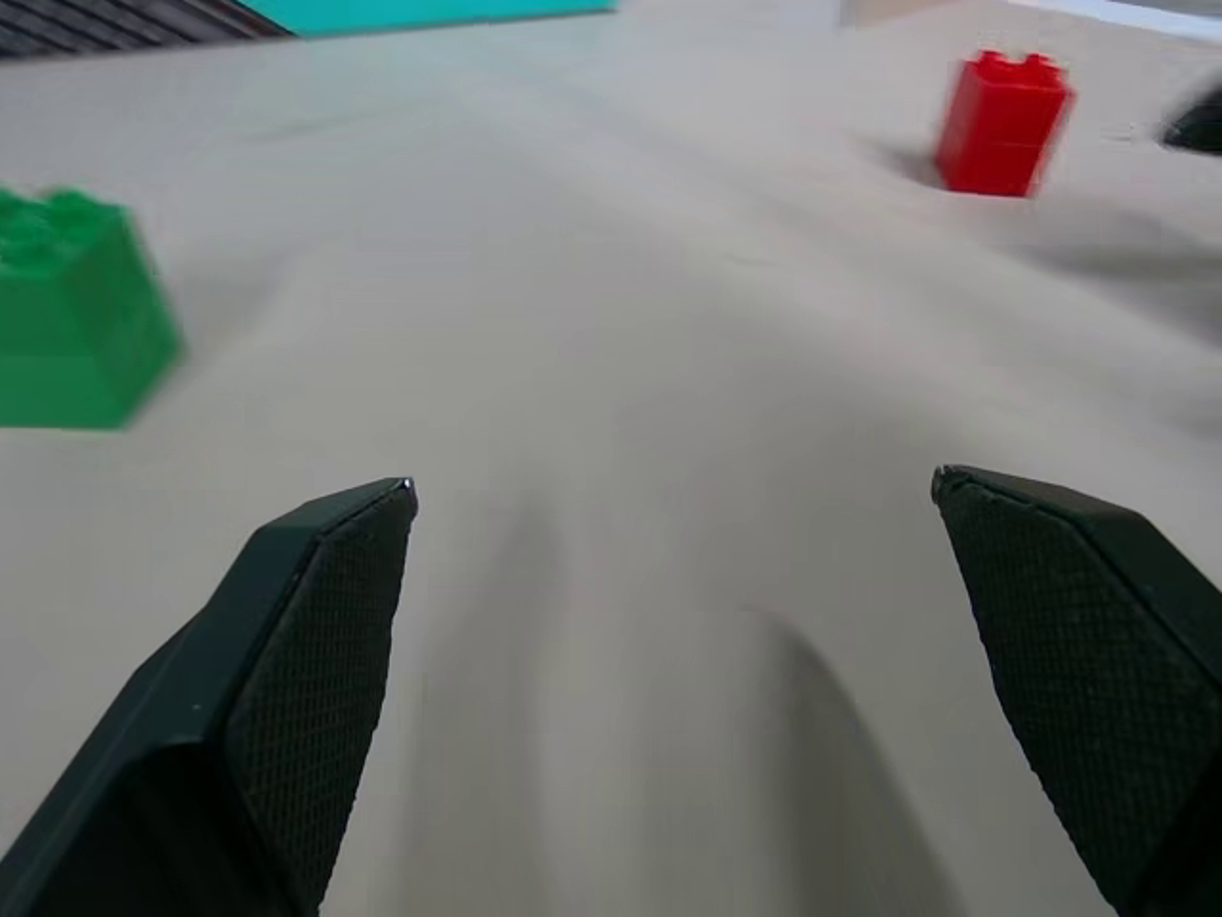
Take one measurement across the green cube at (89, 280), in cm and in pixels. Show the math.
Real size ≈ 4.6 cm
Edge pixels: (89, 197), (89, 426)
Apparent size = 426 - 197 = 229 px
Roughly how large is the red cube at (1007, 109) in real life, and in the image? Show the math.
Real size ≈ 4.8 cm
Edge pixels: (978, 192), (1026, 57)
Apparent size = √((1026 - 978)² + (192 - 57)²) = 143 px
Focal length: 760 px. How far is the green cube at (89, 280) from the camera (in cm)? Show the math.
Distance = focal length · real size / apparent size = 760 · 4.6 / 229 = 15.3 cm
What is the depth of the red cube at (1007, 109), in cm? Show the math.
Distance = focal length · real size / apparent size = 760 · 4.8 / 143 = 25.5 cm
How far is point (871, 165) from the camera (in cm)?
28.7
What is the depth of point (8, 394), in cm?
14.7
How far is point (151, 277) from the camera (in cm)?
16.1
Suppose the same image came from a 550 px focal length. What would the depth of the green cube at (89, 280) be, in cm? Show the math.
Distance = focal length · real size / apparent size = 550 · 4.6 / 229 = 11.0 cm
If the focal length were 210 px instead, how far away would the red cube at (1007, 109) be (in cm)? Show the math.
Distance = focal length · real size / apparent size = 210 · 4.8 / 143 = 7.0 cm
